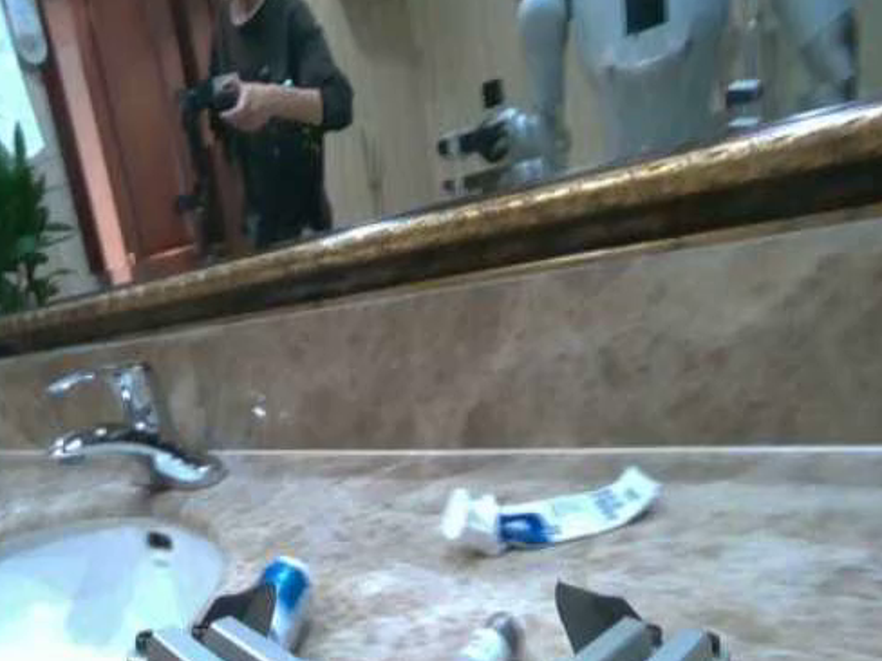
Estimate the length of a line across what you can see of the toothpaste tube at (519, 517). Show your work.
Actual span: about 15.1 cm
Edges: (441, 527), (653, 500)
Apparent span = sqrt((653 - 441)^2 + (527 - 500)^2) = 214 px
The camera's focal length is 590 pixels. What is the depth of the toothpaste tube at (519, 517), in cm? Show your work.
Depth = focal length * actual span / apparent span = 590 * 15.1 / 214 = 41.6 cm
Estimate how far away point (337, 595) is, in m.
0.43
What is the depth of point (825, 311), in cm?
41.2
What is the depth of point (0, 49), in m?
1.56
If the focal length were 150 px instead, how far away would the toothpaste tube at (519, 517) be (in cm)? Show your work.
Depth = focal length * actual span / apparent span = 150 * 15.1 / 214 = 10.6 cm
